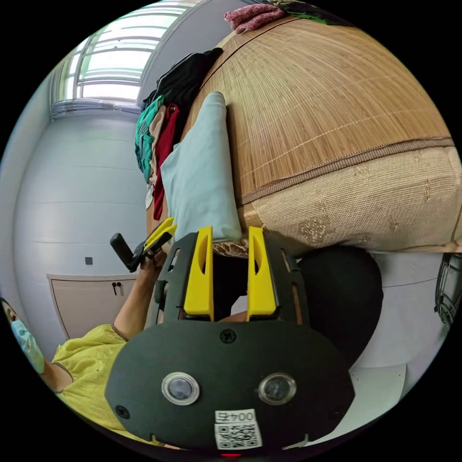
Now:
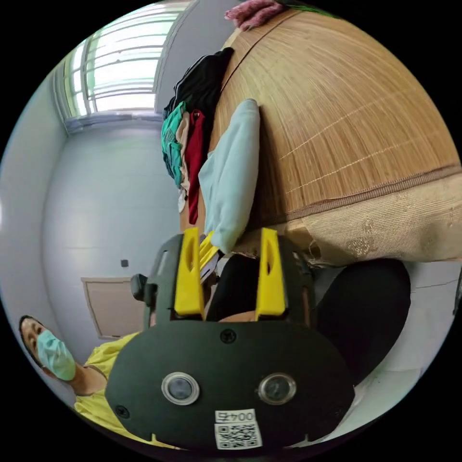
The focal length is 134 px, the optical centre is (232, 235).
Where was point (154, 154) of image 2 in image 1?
[128, 146]
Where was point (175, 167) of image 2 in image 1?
[145, 160]
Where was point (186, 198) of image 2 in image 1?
[153, 193]
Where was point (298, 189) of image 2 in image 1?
[250, 174]
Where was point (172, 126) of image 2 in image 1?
[147, 118]
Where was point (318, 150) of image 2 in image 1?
[273, 135]
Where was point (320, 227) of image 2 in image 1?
[270, 210]
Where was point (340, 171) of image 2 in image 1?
[292, 151]
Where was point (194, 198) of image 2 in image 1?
[160, 193]
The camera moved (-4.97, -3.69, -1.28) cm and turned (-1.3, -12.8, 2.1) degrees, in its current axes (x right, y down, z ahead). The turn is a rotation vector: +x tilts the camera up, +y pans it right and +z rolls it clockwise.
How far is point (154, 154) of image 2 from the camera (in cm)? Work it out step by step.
Same point in image 1: (128, 146)
Lens distortion: too large to triangulate
Depth by eye ~ 243.8 cm
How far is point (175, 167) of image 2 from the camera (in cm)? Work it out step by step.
Same point in image 1: (145, 160)
Lens distortion: too large to triangulate
Depth by eye ~ 112.7 cm
